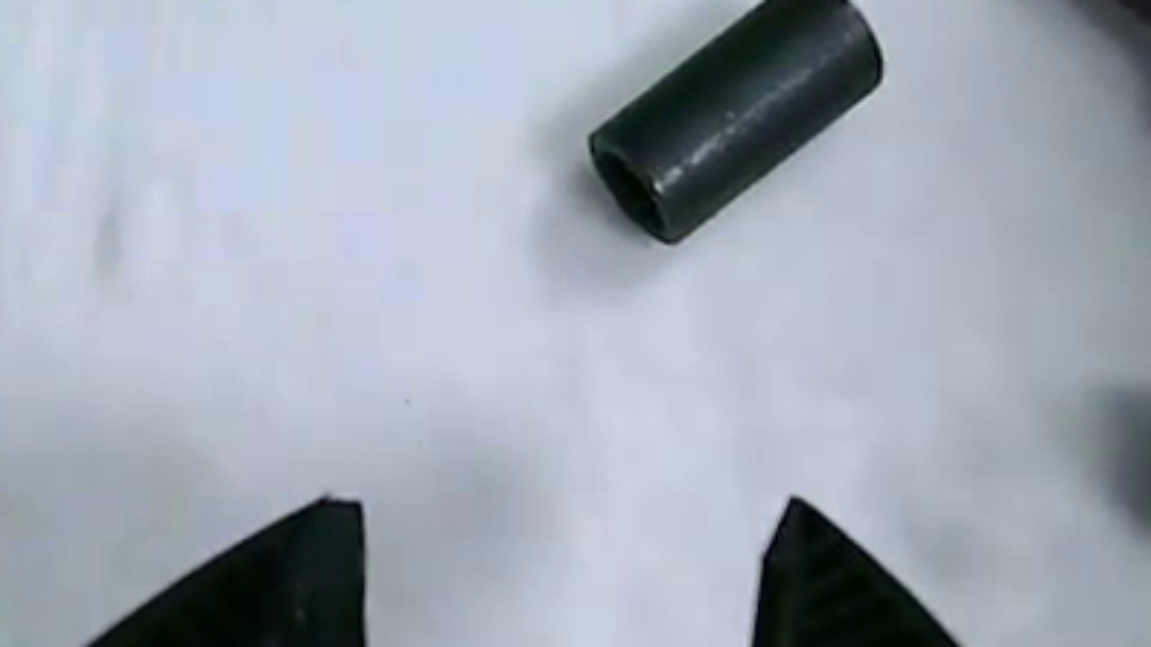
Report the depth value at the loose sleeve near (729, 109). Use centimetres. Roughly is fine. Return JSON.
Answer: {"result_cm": 16}
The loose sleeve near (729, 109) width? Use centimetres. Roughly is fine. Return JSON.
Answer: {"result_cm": 2}
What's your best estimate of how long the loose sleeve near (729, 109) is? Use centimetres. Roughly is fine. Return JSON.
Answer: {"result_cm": 4}
